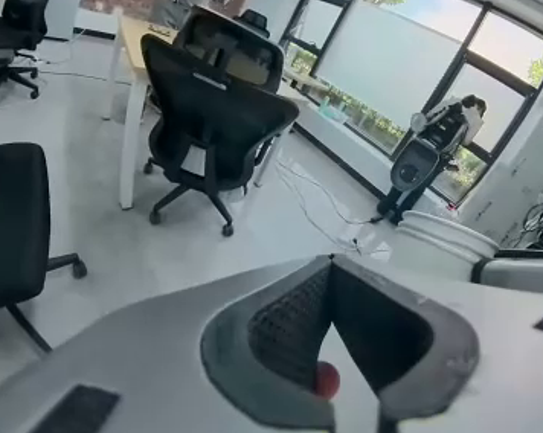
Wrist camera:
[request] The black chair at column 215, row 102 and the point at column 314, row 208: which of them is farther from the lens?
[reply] the point at column 314, row 208
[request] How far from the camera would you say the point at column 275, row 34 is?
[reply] 2.84 metres
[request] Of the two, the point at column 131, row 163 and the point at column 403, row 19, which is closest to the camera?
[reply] the point at column 131, row 163
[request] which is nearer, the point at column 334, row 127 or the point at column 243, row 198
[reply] the point at column 243, row 198
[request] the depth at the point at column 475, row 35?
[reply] 1.27 metres
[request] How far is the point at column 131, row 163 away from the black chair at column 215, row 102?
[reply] 0.61 metres
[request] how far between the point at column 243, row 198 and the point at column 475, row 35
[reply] 2.85 metres
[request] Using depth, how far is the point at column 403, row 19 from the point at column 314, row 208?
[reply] 2.53 metres
